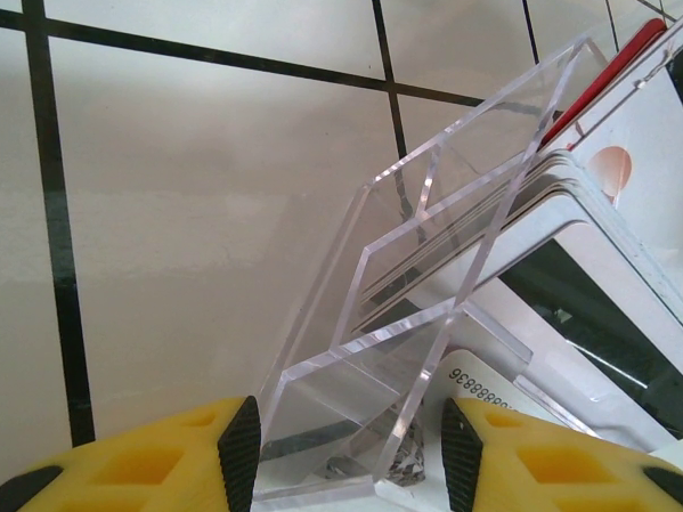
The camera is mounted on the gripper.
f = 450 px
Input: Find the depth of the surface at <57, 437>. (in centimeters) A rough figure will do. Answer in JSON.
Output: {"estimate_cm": 8}
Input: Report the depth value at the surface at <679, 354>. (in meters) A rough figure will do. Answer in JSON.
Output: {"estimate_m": 0.10}
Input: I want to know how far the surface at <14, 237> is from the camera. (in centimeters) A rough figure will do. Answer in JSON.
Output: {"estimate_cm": 9}
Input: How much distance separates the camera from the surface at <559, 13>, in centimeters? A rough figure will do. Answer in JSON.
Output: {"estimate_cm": 23}
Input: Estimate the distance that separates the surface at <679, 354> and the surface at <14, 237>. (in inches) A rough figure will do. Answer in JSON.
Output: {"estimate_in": 6}
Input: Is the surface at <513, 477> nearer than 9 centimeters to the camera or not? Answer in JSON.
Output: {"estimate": true}
